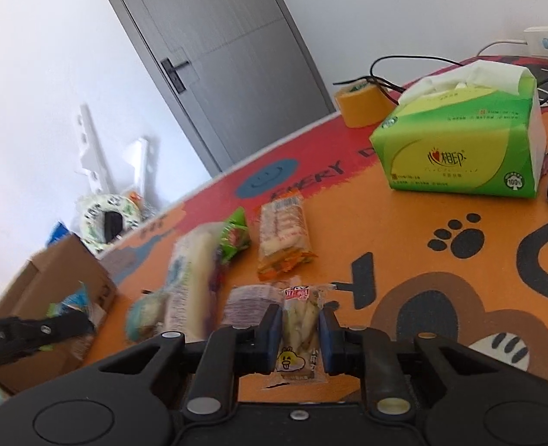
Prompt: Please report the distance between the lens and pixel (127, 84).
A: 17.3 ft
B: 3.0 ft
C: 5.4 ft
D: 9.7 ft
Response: C

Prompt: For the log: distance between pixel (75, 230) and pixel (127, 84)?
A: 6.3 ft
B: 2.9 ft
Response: B

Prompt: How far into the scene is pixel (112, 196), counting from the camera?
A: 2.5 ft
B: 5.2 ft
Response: B

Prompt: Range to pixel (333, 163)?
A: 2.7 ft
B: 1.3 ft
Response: B

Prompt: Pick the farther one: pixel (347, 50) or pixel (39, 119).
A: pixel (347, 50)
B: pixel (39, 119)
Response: B

